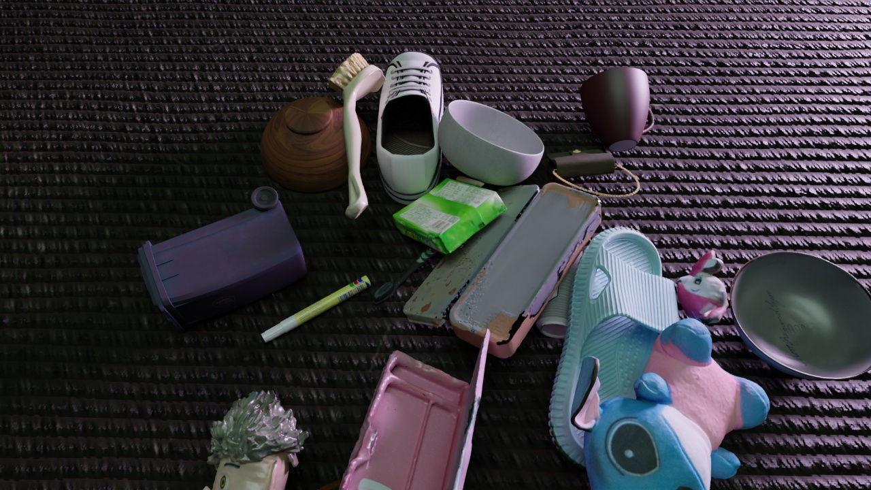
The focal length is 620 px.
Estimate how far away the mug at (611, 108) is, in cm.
82.2
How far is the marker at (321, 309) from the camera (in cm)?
70.2
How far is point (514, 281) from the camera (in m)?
0.66
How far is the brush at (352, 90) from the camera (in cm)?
74.6
